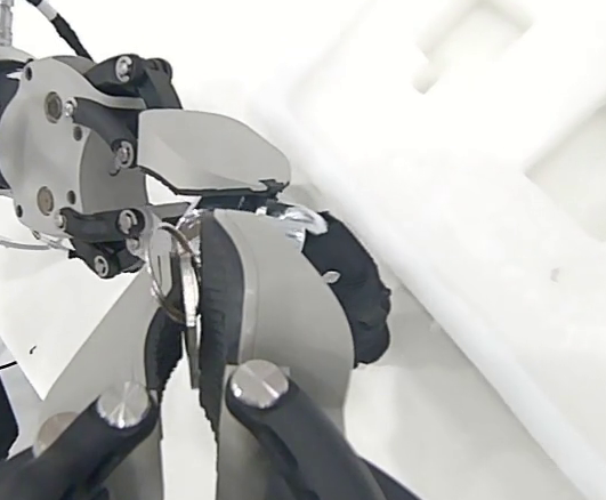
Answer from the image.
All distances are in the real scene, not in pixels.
From point (x=484, y=64), how far is point (x=34, y=125)? Tell me briefly.

~22.3 cm

does point (x=484, y=64) sit further than 14 cm away from the lens

yes

How far away does point (x=221, y=22) sit from the point where this was shot? Answer in a sentence.

I'd estimate 39.2 cm.

